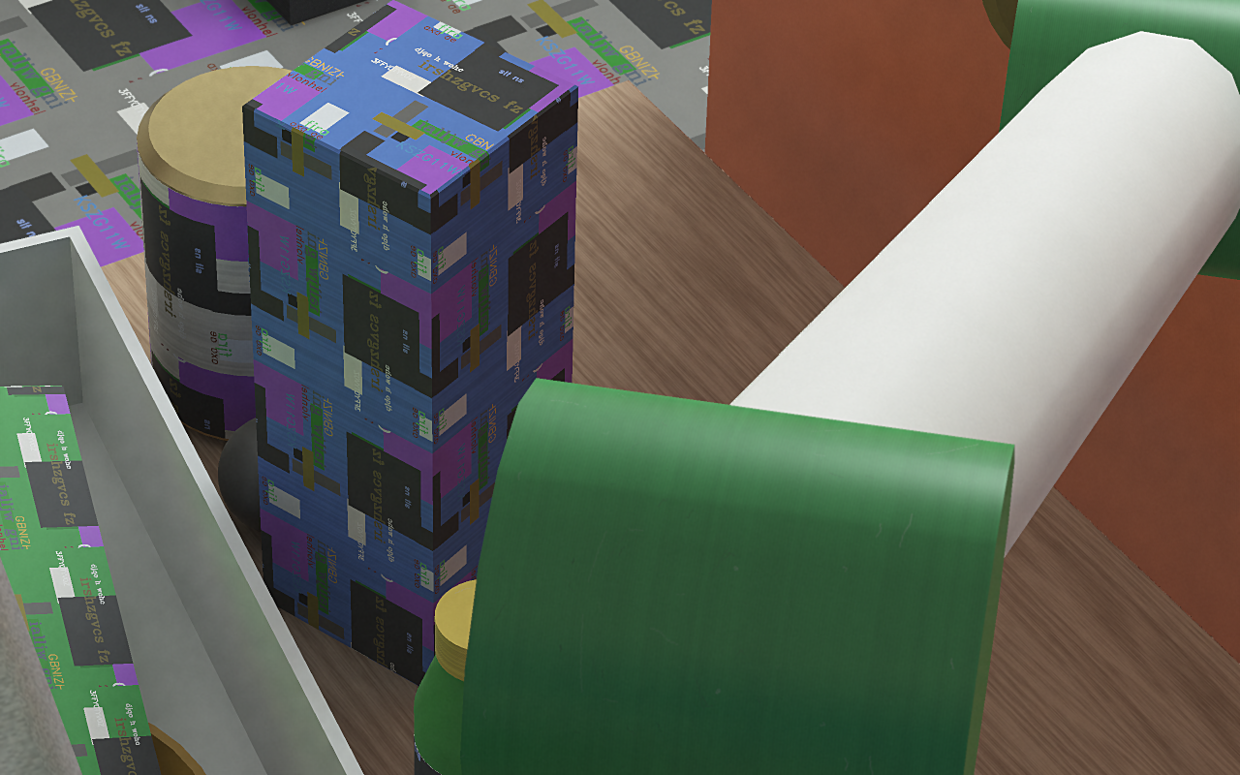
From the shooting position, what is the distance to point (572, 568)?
1.760 feet

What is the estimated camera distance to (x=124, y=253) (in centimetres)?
290.0

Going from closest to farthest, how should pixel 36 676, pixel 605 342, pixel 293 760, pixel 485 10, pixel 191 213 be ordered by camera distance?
pixel 36 676
pixel 293 760
pixel 191 213
pixel 605 342
pixel 485 10

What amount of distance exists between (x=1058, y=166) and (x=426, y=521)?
53.7cm

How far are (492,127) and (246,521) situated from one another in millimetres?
206

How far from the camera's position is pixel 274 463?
1279 millimetres

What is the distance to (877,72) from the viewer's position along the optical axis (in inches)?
58.04

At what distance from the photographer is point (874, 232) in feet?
4.972

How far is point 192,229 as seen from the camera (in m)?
1.321

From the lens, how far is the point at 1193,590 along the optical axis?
140.8 centimetres

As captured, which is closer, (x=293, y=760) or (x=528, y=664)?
(x=528, y=664)

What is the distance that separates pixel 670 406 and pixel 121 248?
7.793ft

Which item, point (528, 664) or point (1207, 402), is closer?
point (528, 664)

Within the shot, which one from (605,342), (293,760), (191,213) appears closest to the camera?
(293,760)

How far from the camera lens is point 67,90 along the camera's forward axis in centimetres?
304.6

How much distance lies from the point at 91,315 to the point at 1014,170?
0.664m

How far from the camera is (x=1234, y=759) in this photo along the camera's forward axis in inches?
50.37

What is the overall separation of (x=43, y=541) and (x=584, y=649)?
726 mm

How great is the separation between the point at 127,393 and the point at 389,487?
0.384 feet

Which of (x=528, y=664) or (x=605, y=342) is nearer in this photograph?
(x=528, y=664)

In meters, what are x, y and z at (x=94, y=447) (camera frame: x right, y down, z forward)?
(-0.177, 0.020, 1.374)

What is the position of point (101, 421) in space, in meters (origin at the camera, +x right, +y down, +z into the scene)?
(-0.174, 0.012, 1.370)

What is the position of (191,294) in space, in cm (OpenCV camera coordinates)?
(-14.1, -3.0, 134.0)
